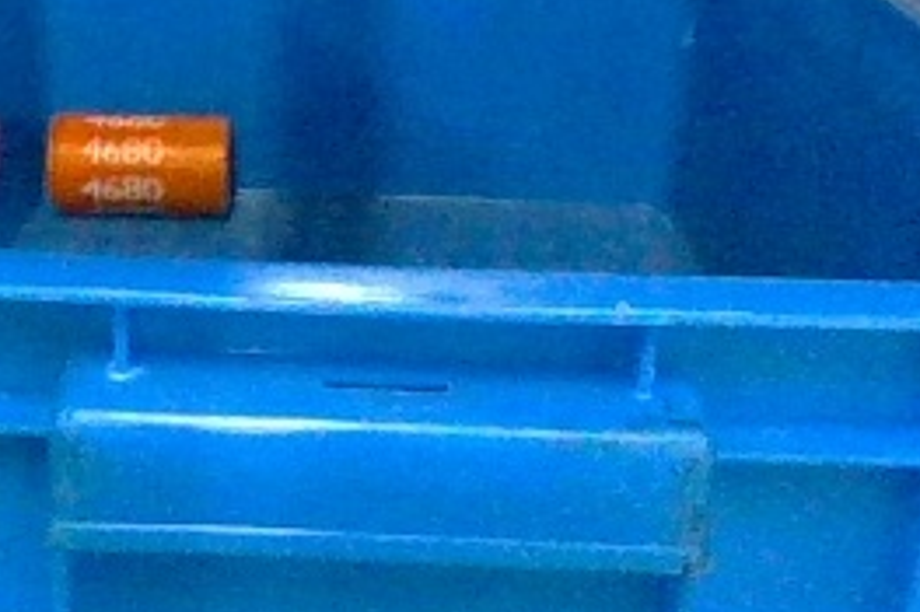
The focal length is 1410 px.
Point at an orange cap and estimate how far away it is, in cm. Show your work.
Location: (134, 162)
Edges: (46, 163), (231, 168)
Apparent span = √((231 − 46)² + (168 − 163)²) = 185 px
Physical span ≈ 8.0 cm
Depth = focal length × physical span ÷ apparent span = 1410 × 8.0 ÷ 185 = 61.0 cm
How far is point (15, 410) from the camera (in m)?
0.229
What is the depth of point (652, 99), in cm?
63.1
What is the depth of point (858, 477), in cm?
23.2
